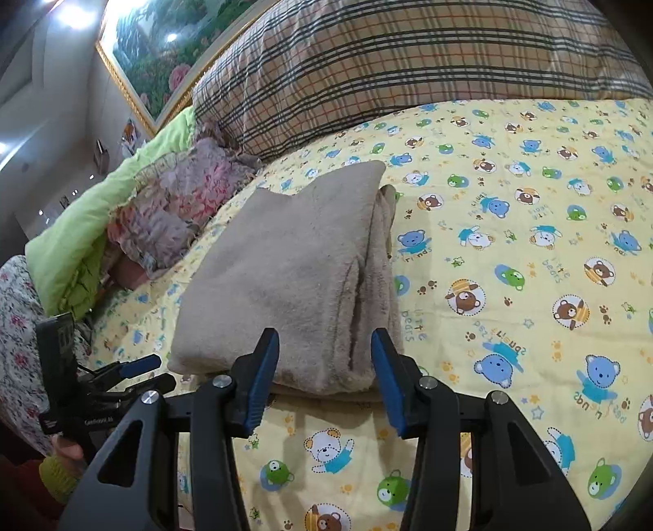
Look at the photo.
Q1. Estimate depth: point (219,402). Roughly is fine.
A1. 0.07 meters.

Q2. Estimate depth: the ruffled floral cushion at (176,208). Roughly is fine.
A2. 0.53 meters.

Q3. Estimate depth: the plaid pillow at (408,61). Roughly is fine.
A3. 0.32 meters.

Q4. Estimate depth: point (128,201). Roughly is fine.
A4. 0.46 meters.

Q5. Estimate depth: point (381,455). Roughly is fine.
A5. 0.12 meters.

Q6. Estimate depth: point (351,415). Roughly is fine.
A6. 0.15 meters.

